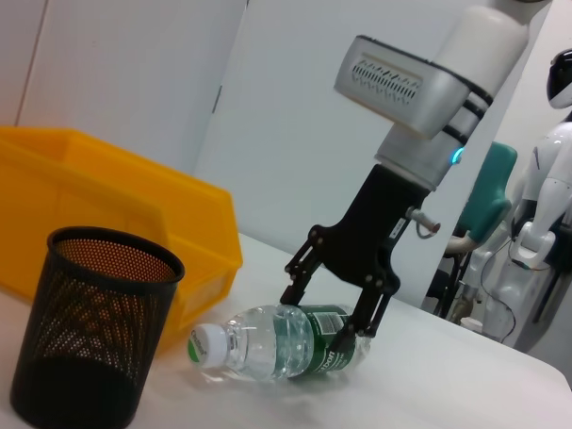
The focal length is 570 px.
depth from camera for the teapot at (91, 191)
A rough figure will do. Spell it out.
No teapot in this image
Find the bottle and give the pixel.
(272, 341)
